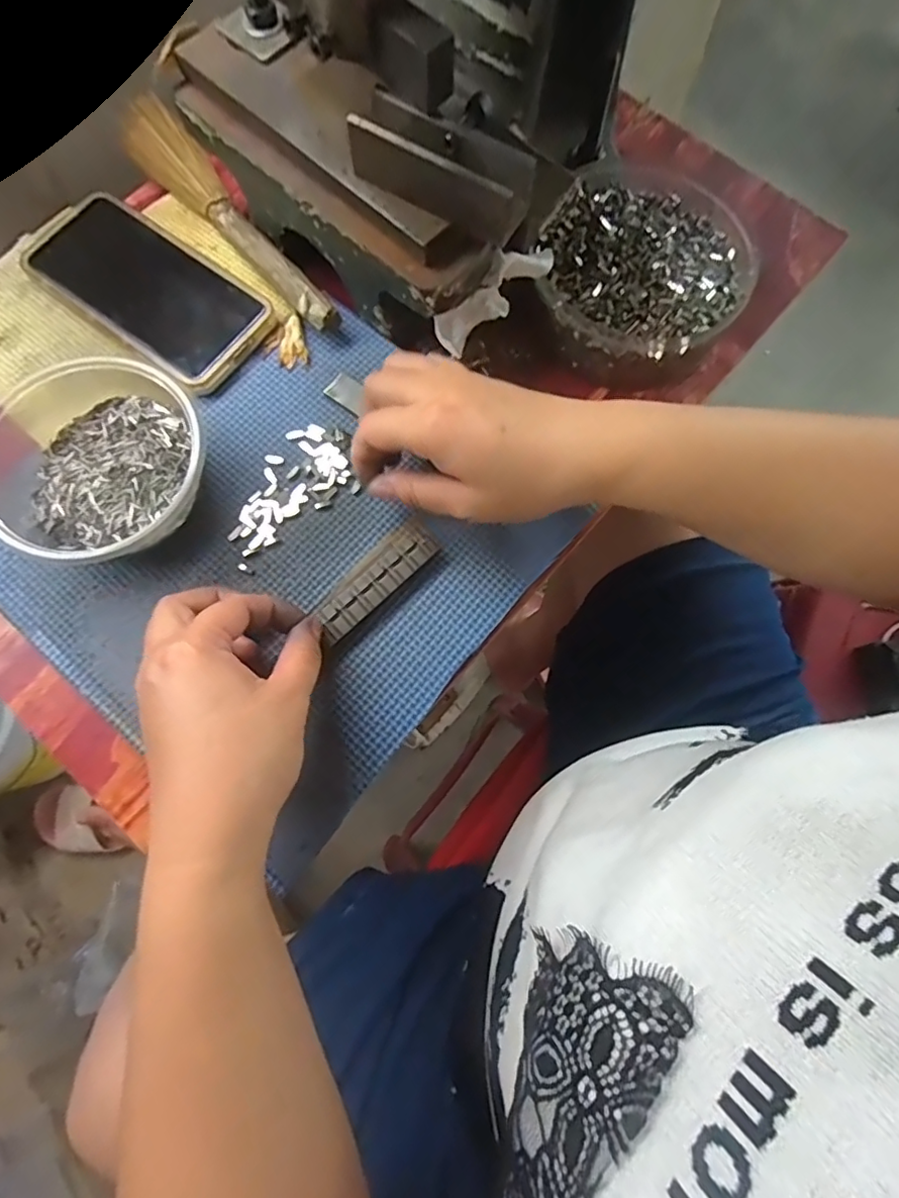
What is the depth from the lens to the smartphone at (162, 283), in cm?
36.0
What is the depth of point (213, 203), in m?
0.359
